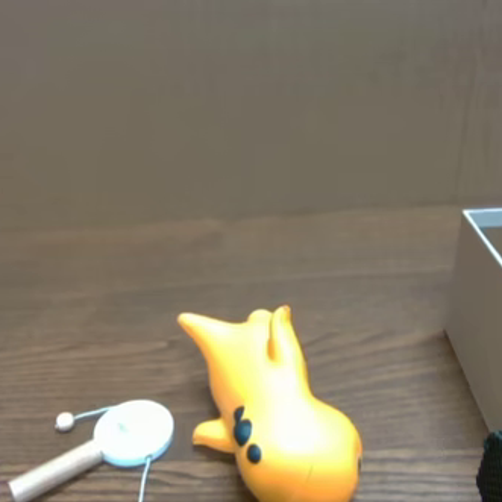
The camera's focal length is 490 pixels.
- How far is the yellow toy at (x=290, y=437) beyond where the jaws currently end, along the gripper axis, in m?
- 0.107 m
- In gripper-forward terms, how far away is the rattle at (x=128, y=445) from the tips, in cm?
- 15.5 cm
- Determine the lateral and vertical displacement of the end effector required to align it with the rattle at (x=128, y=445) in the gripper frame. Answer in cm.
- 7.0 cm to the left, 15.6 cm down
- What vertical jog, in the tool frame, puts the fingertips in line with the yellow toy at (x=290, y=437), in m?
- 0.103 m down
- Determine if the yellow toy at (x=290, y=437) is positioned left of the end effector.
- no
